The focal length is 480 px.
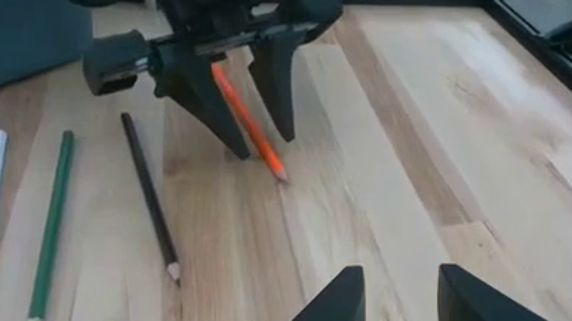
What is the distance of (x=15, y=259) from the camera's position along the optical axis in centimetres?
29.2

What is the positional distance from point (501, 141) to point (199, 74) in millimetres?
259

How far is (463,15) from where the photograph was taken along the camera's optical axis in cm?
62.3

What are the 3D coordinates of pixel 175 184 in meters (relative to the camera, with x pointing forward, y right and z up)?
(0.347, -0.075, -0.017)

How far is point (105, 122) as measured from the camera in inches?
15.69

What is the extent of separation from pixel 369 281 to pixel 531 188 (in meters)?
0.169

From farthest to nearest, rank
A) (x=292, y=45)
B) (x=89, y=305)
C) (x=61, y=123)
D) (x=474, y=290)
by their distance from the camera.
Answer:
(x=61, y=123), (x=292, y=45), (x=89, y=305), (x=474, y=290)

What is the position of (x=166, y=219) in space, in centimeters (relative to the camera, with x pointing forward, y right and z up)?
(32.0, -7.5, -3.9)

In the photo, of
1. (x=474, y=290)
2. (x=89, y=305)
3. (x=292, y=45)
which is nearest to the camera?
(x=474, y=290)

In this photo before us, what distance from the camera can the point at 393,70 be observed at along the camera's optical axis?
492 mm

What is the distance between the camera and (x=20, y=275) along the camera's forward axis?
0.283 metres

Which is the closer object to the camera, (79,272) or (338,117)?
(79,272)

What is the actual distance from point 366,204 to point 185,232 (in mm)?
122

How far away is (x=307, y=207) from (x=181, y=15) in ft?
0.493

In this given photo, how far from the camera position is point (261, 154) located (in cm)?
37.4

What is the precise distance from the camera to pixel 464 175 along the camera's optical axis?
36.6 centimetres

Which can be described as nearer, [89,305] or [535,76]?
[89,305]

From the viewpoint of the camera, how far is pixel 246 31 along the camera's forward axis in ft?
1.156

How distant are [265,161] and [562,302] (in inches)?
8.87

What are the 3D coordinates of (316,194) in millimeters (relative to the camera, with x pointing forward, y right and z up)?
(342, 22, -25)

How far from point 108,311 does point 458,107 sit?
339 millimetres

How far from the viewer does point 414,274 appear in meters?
0.288
